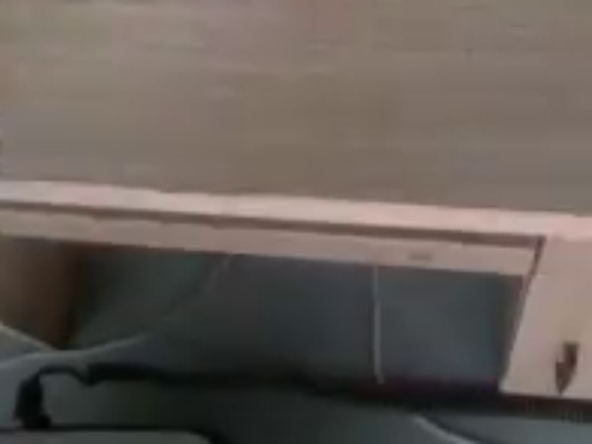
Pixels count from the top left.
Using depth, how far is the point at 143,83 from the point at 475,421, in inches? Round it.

approx 30 in

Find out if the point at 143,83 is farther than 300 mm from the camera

Yep

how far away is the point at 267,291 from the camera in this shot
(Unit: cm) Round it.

Its depth is about 113 cm.

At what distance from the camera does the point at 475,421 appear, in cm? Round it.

Its depth is about 109 cm.

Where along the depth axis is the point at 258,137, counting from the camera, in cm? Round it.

Roughly 42 cm from the viewpoint.

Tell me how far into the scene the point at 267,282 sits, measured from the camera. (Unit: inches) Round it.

45 in from the camera.

